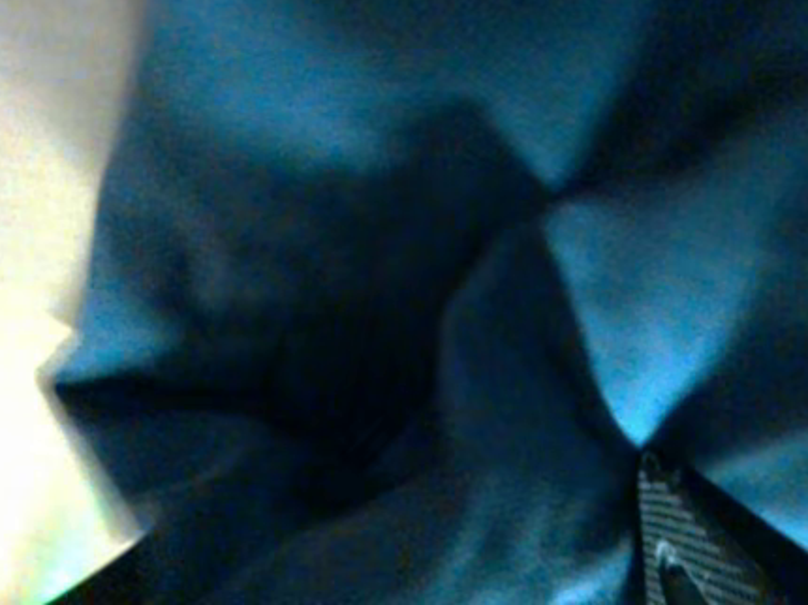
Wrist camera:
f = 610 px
Q: In the gripper's frame, where vertically is the navy fabric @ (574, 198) compared with the gripper's line of pointing in cm? A rough figure will do. Answer in JSON. Use signs: + is down.
A: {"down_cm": -4}
Q: Does the navy fabric sit on the left-hand side of the gripper in this picture? Answer in JSON.
A: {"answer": false}
